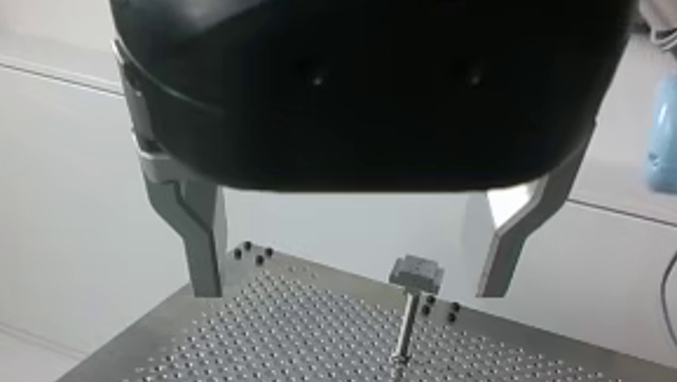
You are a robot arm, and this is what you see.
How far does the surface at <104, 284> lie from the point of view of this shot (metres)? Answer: Around 1.605 metres
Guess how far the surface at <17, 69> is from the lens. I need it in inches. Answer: Around 60.0 inches
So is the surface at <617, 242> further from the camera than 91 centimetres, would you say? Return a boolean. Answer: True
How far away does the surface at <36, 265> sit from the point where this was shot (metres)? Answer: Around 1.663 metres
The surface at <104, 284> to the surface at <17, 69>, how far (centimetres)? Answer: Around 50.7 centimetres
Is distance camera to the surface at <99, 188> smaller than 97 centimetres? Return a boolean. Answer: False
